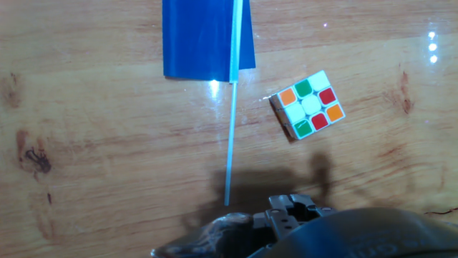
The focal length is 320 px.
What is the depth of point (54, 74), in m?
0.380
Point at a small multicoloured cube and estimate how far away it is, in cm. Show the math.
Location: (305, 103)
Endpoints: (296, 84), (319, 130)
Apparent size = √((319 − 296)² + (130 − 84)²) = 51 px
True size ≈ 5.4 cm
Depth = focal length × true size / apparent size = 320 × 5.4 / 51 = 33.9 cm
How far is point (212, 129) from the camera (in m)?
0.391
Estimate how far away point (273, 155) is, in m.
0.396
